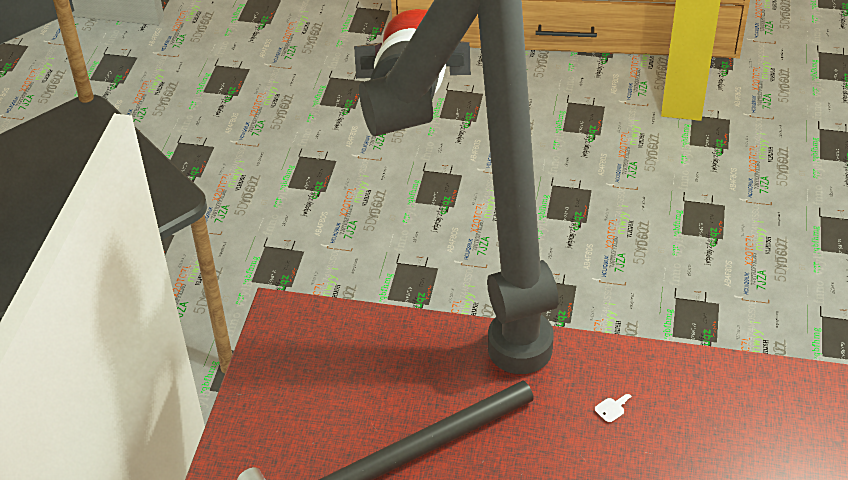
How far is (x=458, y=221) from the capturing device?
9.741 ft

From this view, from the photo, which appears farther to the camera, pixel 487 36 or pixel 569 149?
pixel 569 149

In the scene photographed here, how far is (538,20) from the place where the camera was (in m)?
3.308

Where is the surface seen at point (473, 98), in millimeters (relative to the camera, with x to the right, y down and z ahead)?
(120, -342, 3263)

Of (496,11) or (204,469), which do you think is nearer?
(496,11)

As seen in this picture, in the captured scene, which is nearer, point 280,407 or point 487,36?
point 487,36

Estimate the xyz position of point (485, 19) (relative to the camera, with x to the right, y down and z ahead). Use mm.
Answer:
(57, -206, 1261)

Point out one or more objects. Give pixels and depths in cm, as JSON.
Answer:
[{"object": "key", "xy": [611, 409], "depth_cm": 145.1}]

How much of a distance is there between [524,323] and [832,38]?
87.74 inches

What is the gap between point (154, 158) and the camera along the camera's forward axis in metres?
2.450

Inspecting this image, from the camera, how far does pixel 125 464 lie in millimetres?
1559

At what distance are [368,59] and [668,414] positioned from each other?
51.8 cm

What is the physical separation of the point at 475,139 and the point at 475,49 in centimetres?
34.2

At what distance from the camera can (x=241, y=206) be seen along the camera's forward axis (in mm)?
3020

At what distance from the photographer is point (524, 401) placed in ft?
4.746

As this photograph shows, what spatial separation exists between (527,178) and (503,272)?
11.9 centimetres

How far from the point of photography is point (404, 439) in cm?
140.6

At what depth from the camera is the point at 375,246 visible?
9.586ft
